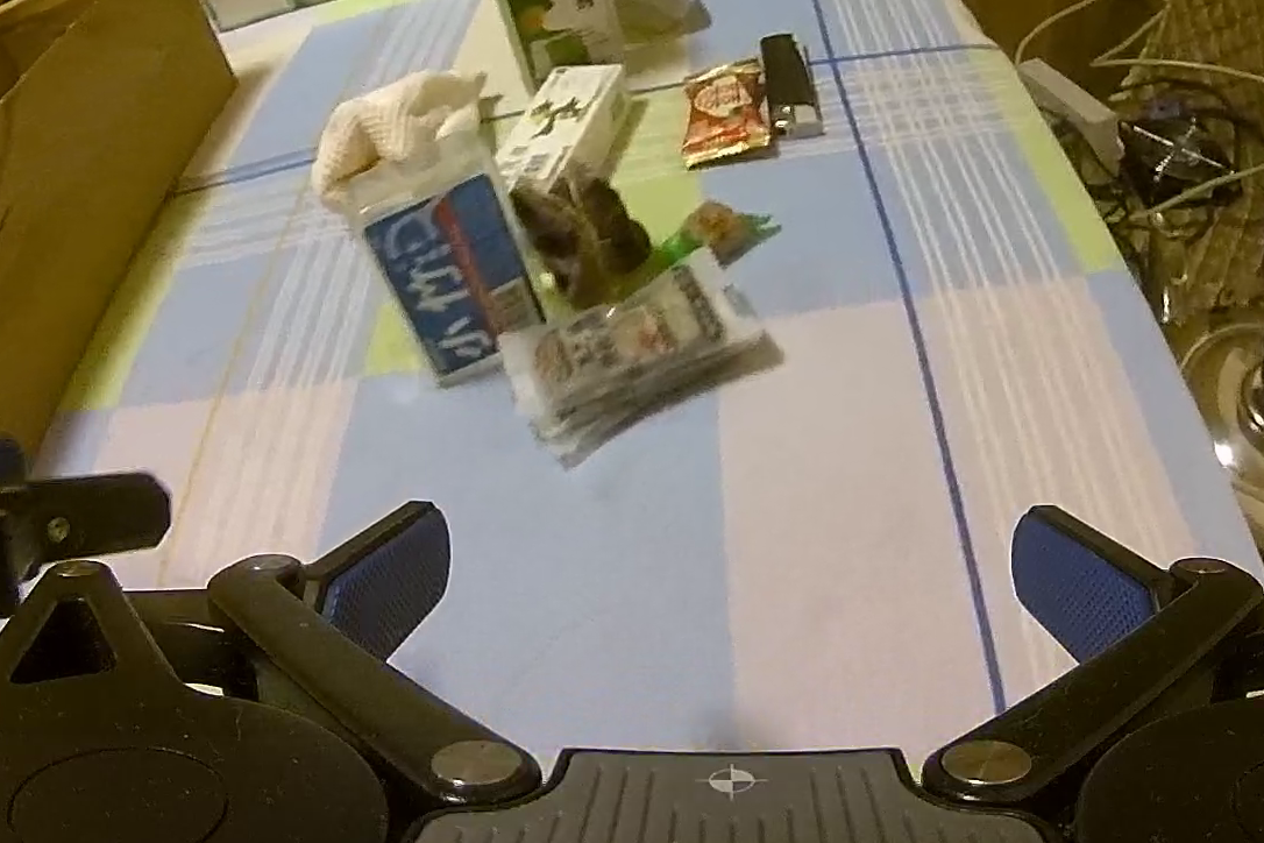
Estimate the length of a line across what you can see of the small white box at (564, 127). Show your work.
Actual size ≈ 5.5 cm
Endpoints: (511, 130), (622, 125)
Apparent size = sqrt((622 - 511)^2 + (130 - 125)^2) = 111 px
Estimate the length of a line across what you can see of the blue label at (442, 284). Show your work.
Actual size ≈ 4.7 cm
Endpoints: (400, 303), (518, 250)
Apparent size = sqrt((518 - 400)^2 + (303 - 250)^2) = 129 px
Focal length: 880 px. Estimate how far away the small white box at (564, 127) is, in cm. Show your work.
Distance = focal length * actual size / apparent size = 880 * 5.5 / 111 = 43.6 cm
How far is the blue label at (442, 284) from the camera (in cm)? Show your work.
Distance = focal length * actual size / apparent size = 880 * 4.7 / 129 = 32.1 cm
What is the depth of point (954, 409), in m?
0.30
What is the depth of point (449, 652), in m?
0.26
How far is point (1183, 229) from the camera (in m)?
0.78
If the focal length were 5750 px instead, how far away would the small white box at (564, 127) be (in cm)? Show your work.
Distance = focal length * actual size / apparent size = 5750 * 5.5 / 111 = 284.9 cm
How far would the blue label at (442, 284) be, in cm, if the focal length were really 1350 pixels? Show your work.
Distance = focal length * actual size / apparent size = 1350 * 4.7 / 129 = 49.2 cm
